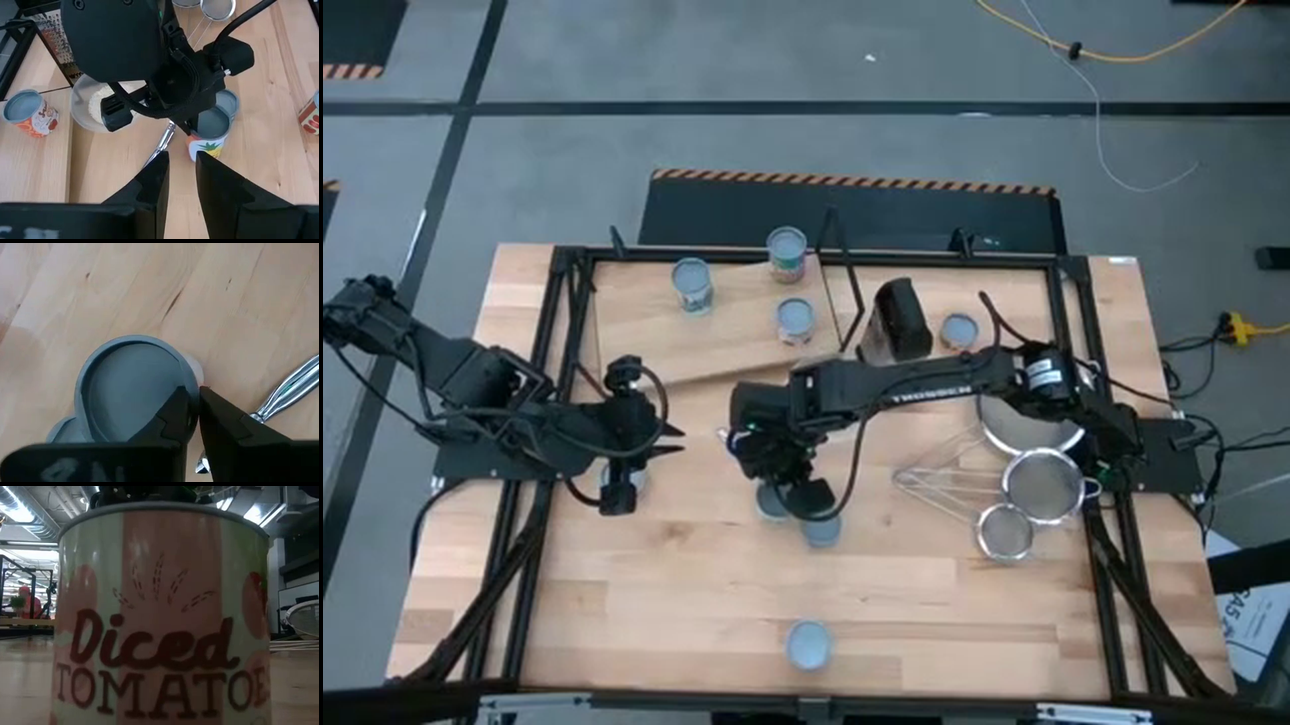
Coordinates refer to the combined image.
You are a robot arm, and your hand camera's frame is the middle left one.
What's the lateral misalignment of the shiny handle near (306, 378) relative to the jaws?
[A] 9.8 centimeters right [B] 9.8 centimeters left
[A] 9.8 centimeters right
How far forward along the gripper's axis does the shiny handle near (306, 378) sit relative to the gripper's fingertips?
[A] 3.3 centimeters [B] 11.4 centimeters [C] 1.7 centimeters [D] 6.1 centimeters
[D] 6.1 centimeters
